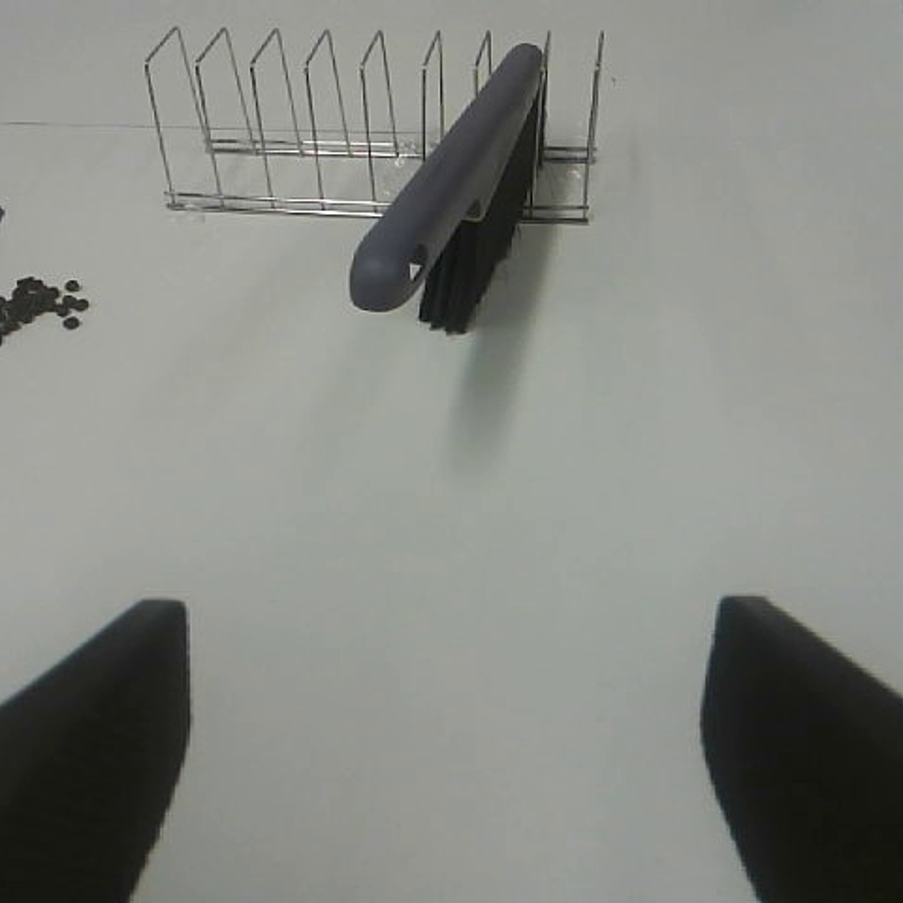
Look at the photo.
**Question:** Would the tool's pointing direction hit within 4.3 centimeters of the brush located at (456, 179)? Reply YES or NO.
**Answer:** YES

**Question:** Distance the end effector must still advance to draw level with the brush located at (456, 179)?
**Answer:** About 37.5 centimeters

